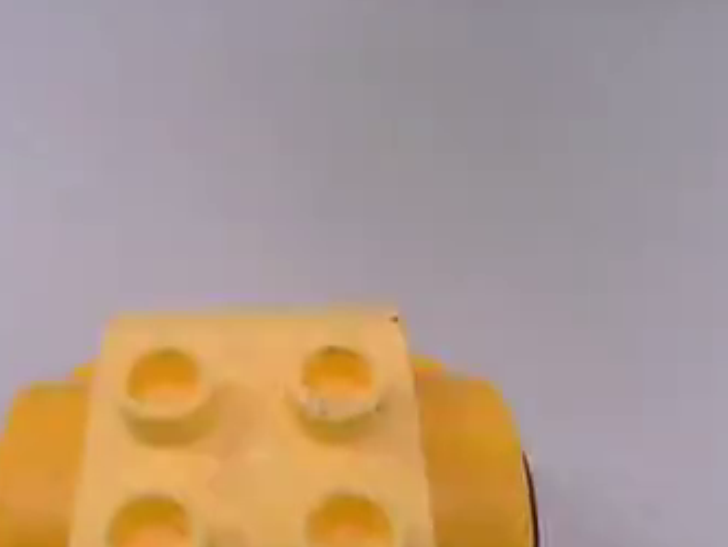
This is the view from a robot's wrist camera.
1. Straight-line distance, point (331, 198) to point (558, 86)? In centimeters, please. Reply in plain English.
My estimate is 6.9 cm.
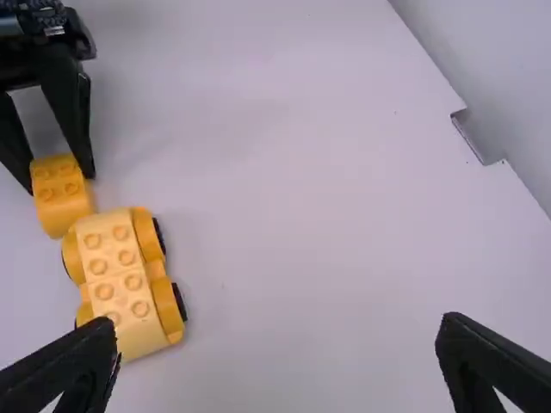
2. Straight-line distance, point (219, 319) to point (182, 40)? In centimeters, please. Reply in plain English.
My estimate is 26.1 cm.
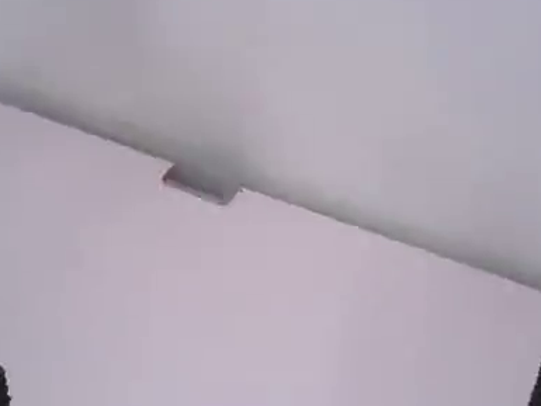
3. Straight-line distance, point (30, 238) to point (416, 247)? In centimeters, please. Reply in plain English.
My estimate is 30.5 cm.
